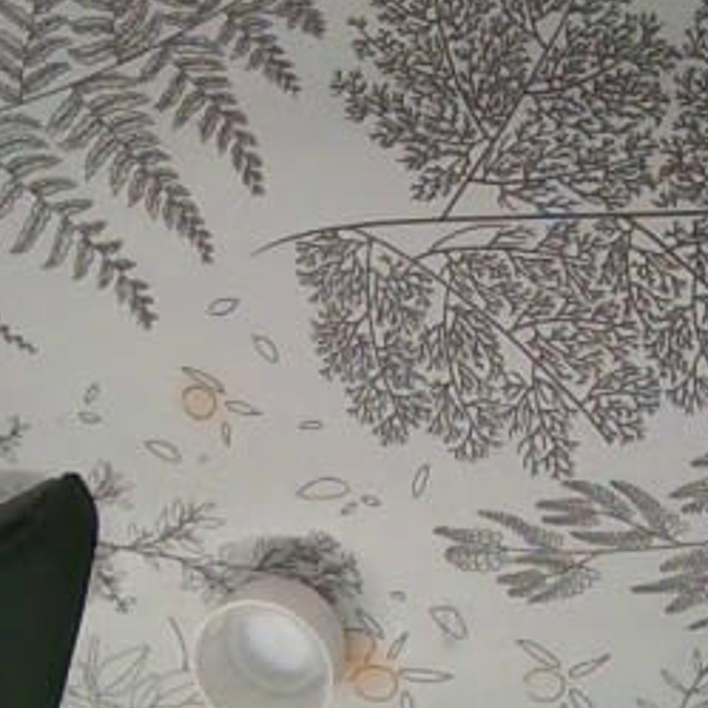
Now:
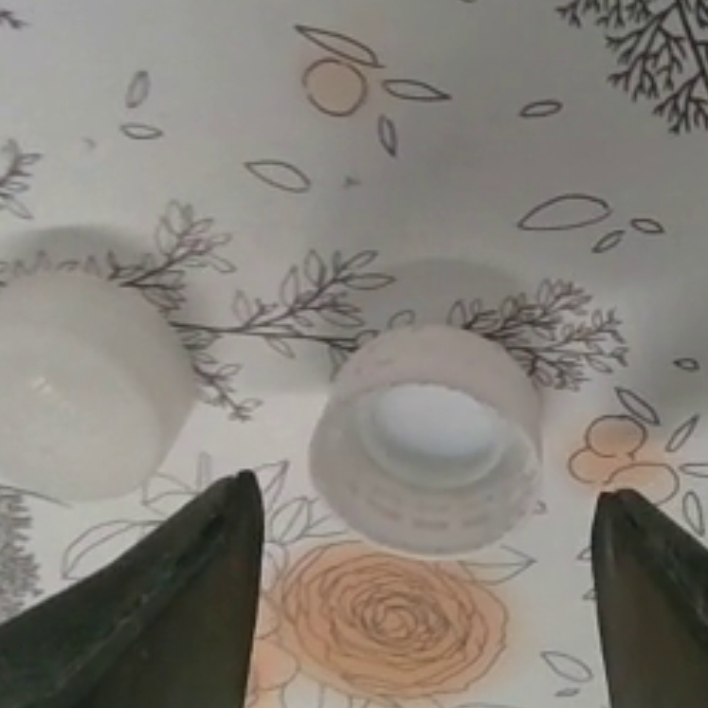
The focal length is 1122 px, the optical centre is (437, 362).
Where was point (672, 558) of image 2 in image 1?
on the gripper
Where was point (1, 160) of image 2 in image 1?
[7, 426]
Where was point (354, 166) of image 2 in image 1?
[206, 449]
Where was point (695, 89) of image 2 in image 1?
[393, 421]
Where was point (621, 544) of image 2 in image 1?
on the gripper
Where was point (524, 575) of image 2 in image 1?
out of view
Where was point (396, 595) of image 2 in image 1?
out of view
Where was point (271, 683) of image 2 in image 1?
out of view
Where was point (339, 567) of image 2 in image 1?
out of view
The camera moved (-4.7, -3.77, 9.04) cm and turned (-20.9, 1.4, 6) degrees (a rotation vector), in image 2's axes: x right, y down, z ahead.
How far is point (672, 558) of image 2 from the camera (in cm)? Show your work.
Match in image 1: it moves with the camera, so can't triangulate
Depth ≈ 11.3 cm
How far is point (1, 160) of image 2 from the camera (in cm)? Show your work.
Match in image 1: (7, 426)
Lens distortion: small
With the camera's turn undone = (7, 426) rotated by (20.9, -1.4, -6) degrees = (-56, 55)
Parallax in y = 55 - 160 = -105 px
Pixels from centre = 55 - 362 = -307 px
Depth = (focal length × move down - pixels from centre × move ahead) / parallax = (1122 × (-3.77) - (-307) × 9.04) / (-105) = (-4229.94 - (-2775.28)) / (-105) = -1454.66 / (-105) = 13.9 cm
